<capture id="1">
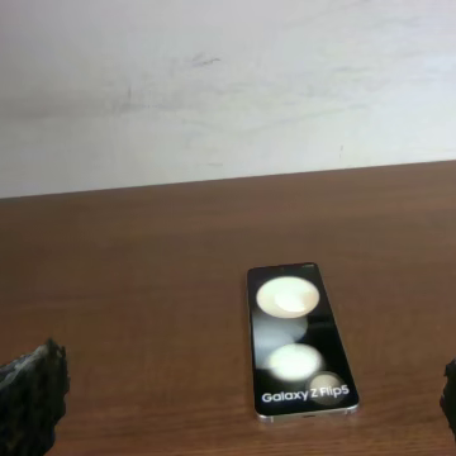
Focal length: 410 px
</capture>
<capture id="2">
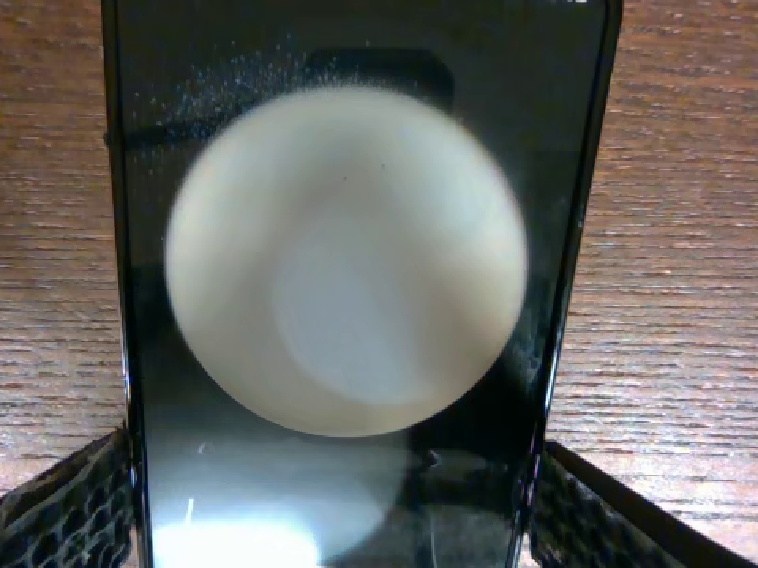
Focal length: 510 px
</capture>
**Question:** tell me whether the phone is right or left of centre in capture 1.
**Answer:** right

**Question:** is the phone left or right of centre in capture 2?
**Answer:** left

